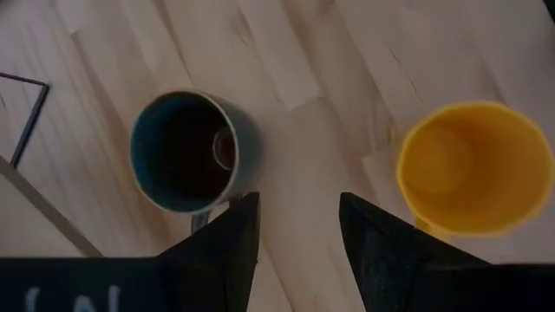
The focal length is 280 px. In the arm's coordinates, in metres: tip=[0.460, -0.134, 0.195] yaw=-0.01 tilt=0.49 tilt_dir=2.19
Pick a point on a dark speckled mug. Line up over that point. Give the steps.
Dark speckled mug: pixel (195, 141)
Where the gripper would land: (345, 183)
Error right in the image: about -0.150 m
Error up in the image: about 0.044 m
Image right, in the arm's axes = (cos(yaw), sin(yaw)) = (cos(-0.01), sin(-0.01)) = (1.000, -0.010)
Image up, in the arm's axes = (-sin(yaw), cos(yaw)) = (0.010, 1.000)
Move = error right * image right + error up * image up = -0.150 * (1.000, -0.010) + 0.044 * (0.010, 1.000) = (-0.150, 0.045) m
Goal = tip + move = (0.460, -0.134) + (-0.150, 0.045) = (0.310, -0.089) m
Length of the move = sqrt((-0.150)^2 + 0.045^2) = 0.157 m
Lined up before the move (within 0.02 m)? 0.157 >= 0.02, so no
